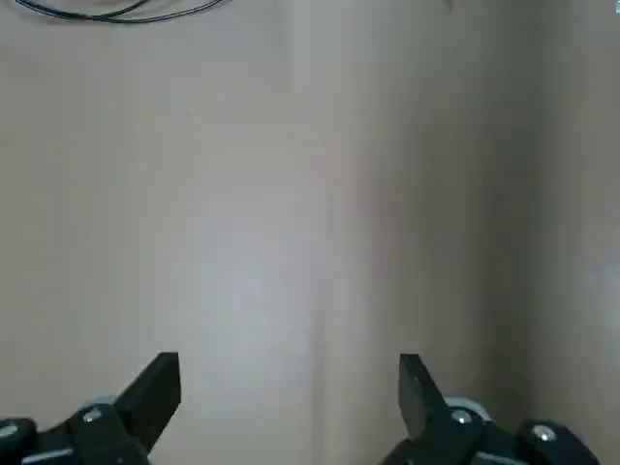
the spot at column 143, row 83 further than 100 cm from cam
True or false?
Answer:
False
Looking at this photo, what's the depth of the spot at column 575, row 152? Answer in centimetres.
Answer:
61.4 cm
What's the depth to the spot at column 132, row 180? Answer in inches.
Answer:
24.9 in
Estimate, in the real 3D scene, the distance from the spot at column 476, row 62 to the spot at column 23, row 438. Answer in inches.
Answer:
27.7 in
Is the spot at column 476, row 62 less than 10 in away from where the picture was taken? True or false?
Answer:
False
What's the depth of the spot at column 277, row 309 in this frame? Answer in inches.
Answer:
25.3 in
